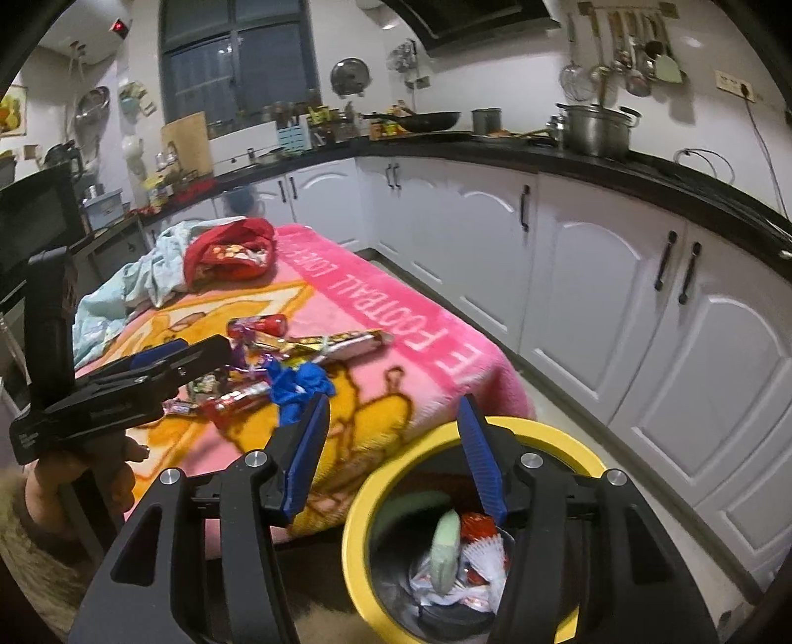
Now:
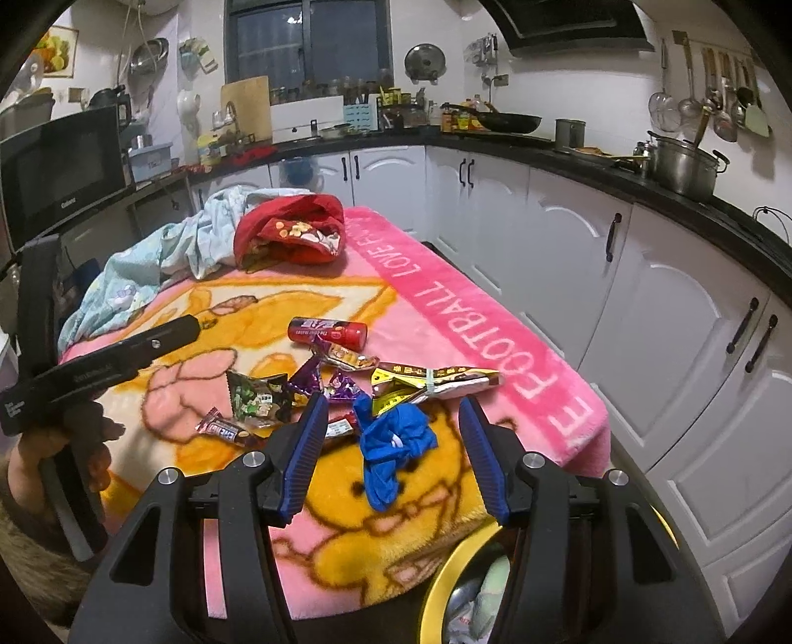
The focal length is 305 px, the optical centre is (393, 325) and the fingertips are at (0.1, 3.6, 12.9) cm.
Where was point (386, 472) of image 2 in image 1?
[291, 413]
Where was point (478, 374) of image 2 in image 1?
[363, 333]
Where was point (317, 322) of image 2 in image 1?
[247, 319]
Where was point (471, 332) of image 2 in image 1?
[373, 308]
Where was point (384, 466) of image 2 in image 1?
[289, 409]
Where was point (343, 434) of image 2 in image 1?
[264, 393]
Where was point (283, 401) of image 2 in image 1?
[221, 377]
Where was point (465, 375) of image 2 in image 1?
[353, 335]
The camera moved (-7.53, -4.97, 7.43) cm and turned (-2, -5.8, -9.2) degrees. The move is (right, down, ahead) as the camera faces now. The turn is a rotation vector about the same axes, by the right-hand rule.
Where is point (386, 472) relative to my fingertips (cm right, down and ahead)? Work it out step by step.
In image 1: (291, 413)
Lens distortion: too large to triangulate
Depth by eye ≈ 20.8 cm
Right of the camera ≈ -0.5 cm
Down from the camera ≈ 11.0 cm
Offset = (right, down, depth) - fingertips = (-0.5, 11.0, 20.8) - (0.1, 3.6, 12.9) = (-0.6, 7.4, 7.9) cm
If I closed now, would that point be between the fingertips? no
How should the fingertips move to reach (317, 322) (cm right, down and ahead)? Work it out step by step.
In image 1: (247, 319)
Lens distortion: too large to triangulate
Depth by eye ≈ 34.5 cm
Right of the camera ≈ -8.8 cm
Down from the camera ≈ -0.3 cm
Offset = (right, down, depth) - fingertips = (-8.8, -0.3, 34.5) - (0.1, 3.6, 12.9) = (-8.9, -3.9, 21.6) cm
If I closed now, would that point be between the fingertips? no
